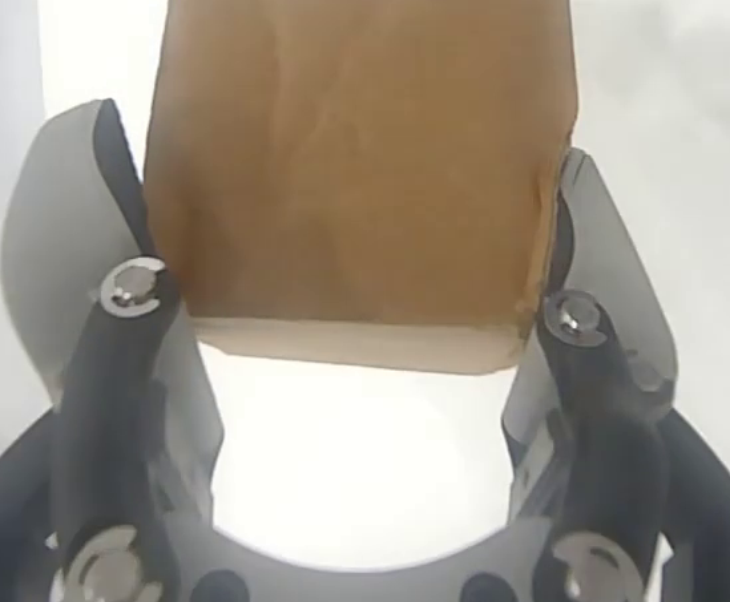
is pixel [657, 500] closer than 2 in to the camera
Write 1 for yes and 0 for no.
0
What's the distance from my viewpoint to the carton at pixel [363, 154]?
Approximately 4.6 in.
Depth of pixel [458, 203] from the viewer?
Pixel [458, 203] sits about 4.6 in away.
